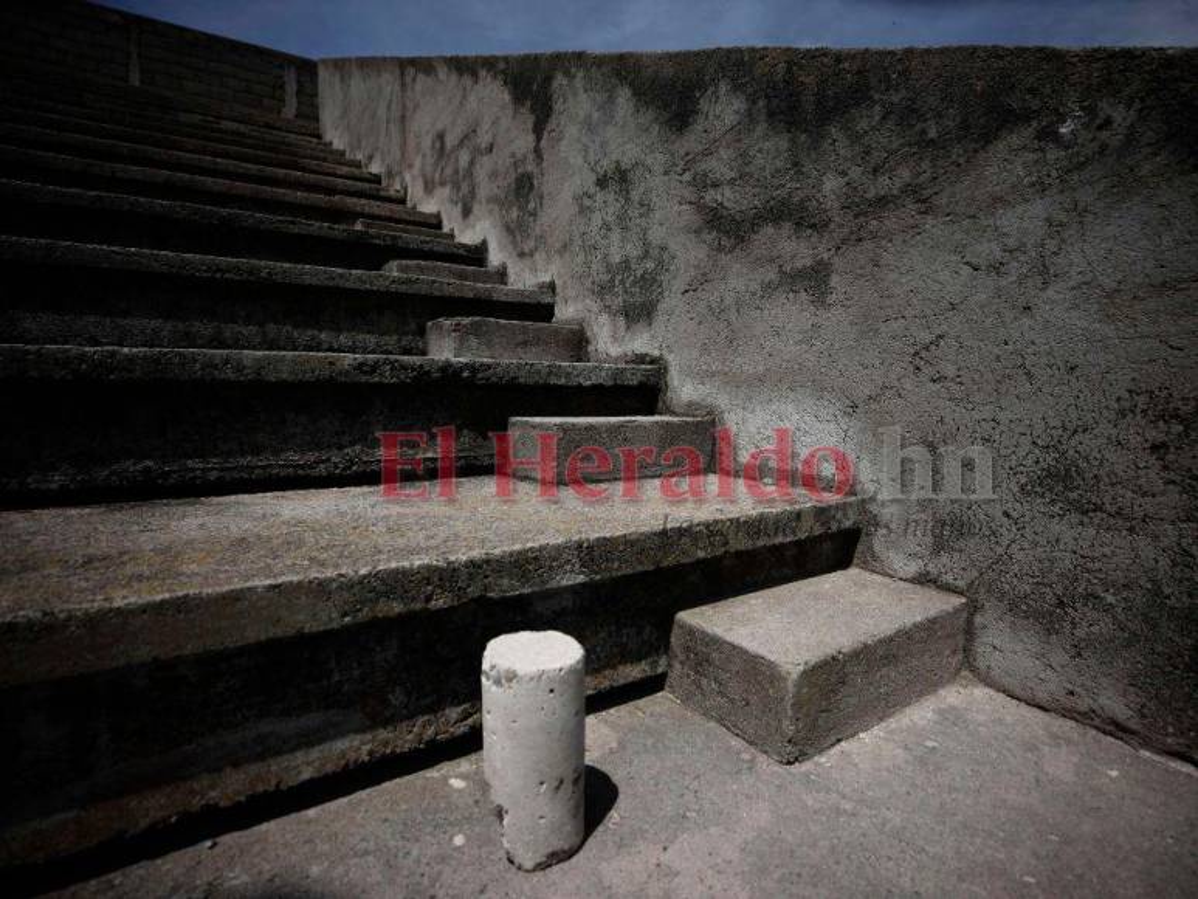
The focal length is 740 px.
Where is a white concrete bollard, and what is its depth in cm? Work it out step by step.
Position in the image: (535, 743)
Opposite edges: (532, 631), (541, 867)
Size in the image = √((541 - 532)² + (867 - 631)²) = 236 px
Real size ≈ 34.4 cm
Depth = focal length · real size / size in the image = 740 · 34.4 / 236 = 107.9 cm
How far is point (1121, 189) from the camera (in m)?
1.371
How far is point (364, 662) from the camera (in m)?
1.201
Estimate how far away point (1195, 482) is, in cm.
130.4
